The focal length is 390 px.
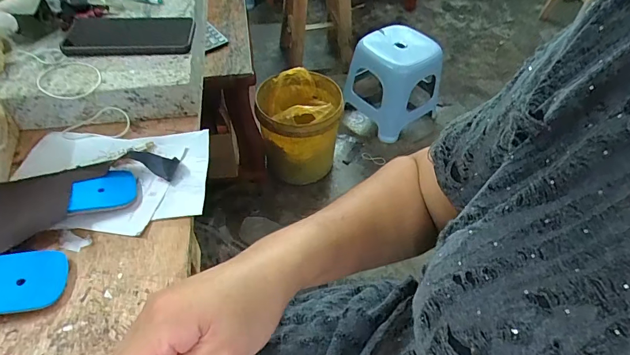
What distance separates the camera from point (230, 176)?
123.3 cm

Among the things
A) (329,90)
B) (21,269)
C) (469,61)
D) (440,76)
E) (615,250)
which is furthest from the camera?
(469,61)

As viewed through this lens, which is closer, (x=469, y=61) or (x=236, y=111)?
(x=236, y=111)

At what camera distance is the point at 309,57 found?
72.41 inches

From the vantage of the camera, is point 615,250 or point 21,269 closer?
point 615,250

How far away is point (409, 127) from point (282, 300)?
1356 millimetres

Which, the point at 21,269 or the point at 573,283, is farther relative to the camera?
the point at 21,269

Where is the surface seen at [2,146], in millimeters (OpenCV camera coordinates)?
(-345, -34, 435)

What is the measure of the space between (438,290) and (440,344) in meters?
0.029

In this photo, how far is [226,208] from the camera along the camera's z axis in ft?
4.082

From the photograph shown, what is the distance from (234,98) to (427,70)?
0.731 meters

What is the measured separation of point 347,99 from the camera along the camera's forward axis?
154.2 centimetres

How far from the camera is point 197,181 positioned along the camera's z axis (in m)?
0.446

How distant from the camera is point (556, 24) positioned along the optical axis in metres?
2.014

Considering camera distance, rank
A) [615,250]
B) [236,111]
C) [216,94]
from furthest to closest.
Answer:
[236,111], [216,94], [615,250]

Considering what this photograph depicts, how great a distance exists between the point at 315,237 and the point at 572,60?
0.604 feet

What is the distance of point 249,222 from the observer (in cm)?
123.9

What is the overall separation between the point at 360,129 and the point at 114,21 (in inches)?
43.90

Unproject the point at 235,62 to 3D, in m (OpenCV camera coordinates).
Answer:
(-0.202, -0.294, 1.006)

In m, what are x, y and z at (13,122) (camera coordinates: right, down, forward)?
(-0.364, -0.066, 0.476)

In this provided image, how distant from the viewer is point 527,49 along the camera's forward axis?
195.9 cm

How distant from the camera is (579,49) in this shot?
0.683ft

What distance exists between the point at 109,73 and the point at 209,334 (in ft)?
1.338
